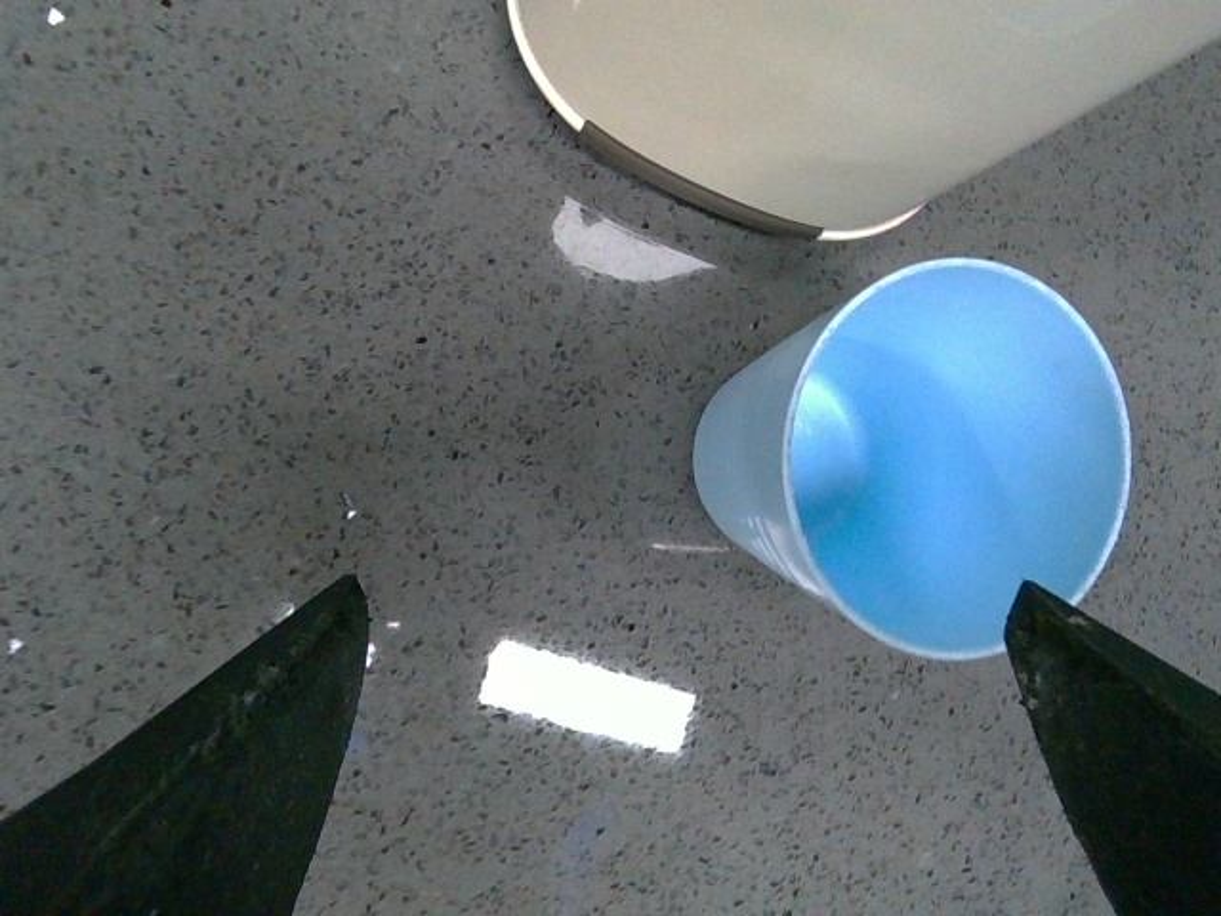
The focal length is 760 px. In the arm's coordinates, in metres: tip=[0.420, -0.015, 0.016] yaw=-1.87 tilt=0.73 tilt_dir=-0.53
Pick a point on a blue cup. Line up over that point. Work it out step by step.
Blue cup: pixel (922, 457)
Where the gripper would land: (554, 606)
Gap right in the image ≈ 0.090 m
Gap up in the image ≈ 0.041 m
Image right, in the arm's axes = (cos(yaw), sin(yaw)) = (cos(-1.87), sin(-1.87)) = (-0.295, -0.956)
Image up, in the arm's axes = (-sin(yaw), cos(yaw)) = (0.956, -0.295)
Move = gap right × image right + gap up × image up = 0.090 × (-0.295, -0.956) + 0.041 × (0.956, -0.295) = (0.013, -0.098) m
Goal = tip + move = (0.420, -0.015) + (0.013, -0.098) = (0.433, -0.113) m
Length of the move = √(0.013² + (-0.098)²) = 0.099 m
Lined up before the move (within 0.02 m)? 0.099 ≥ 0.02, so no
